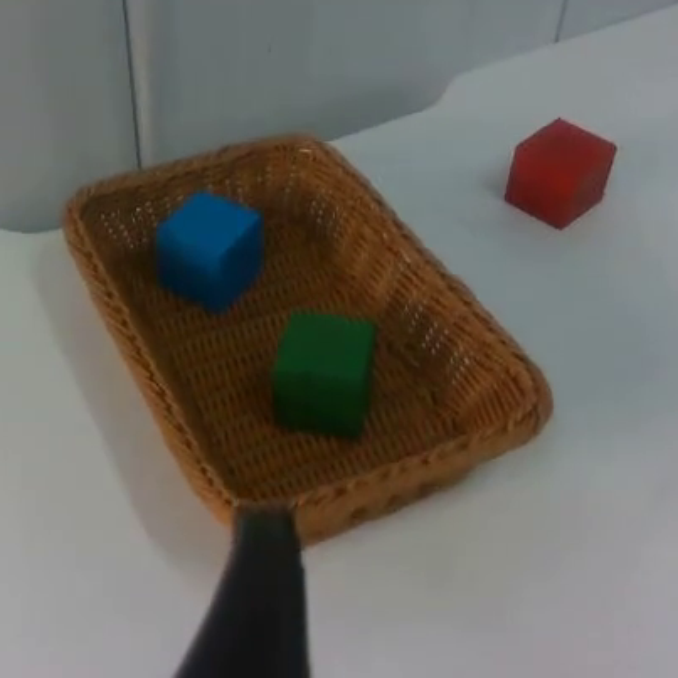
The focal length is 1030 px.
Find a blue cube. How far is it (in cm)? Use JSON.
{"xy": [206, 251], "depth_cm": 63.1}
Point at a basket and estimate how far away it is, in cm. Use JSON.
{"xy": [404, 478], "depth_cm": 49.8}
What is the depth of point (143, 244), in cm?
69.9
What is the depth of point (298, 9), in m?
0.760
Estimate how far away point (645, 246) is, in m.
0.712
